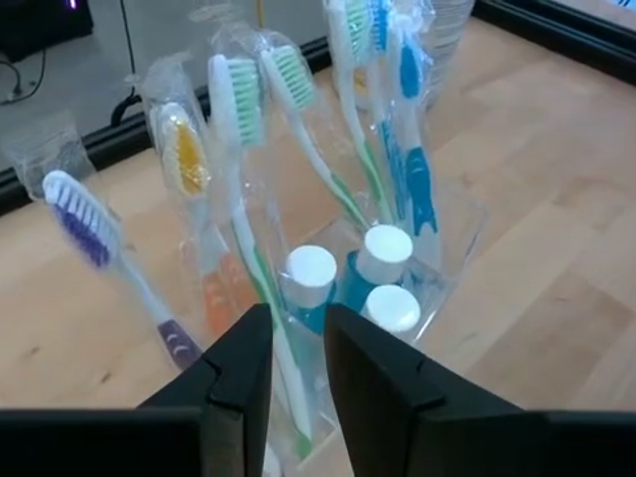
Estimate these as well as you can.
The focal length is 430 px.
The white cap at column 391, row 306 is located eighty-four millimetres from the end effector's fingertips.
